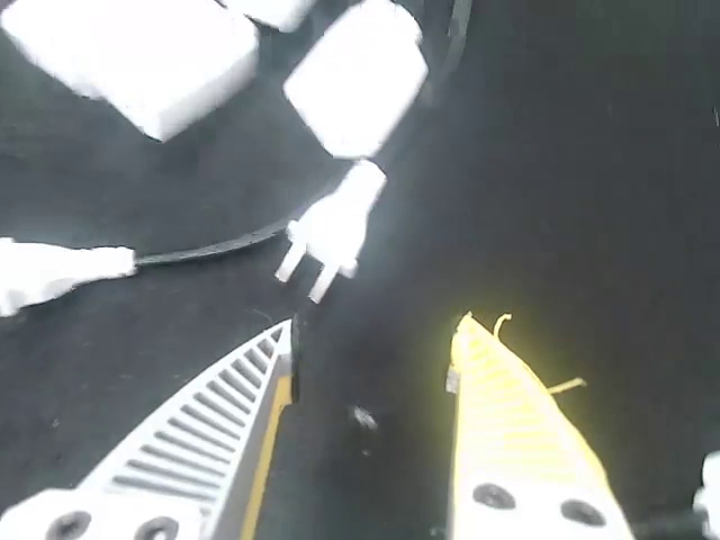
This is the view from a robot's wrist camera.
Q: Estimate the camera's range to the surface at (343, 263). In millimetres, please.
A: Depth: 166 millimetres.
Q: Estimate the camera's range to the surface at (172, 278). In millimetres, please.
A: Depth: 170 millimetres.
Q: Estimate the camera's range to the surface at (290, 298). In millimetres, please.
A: Depth: 173 millimetres.
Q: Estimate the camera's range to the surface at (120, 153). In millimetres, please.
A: Depth: 182 millimetres.
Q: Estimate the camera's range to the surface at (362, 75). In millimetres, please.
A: Depth: 170 millimetres.
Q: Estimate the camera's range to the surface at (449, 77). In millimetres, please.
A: Depth: 209 millimetres.
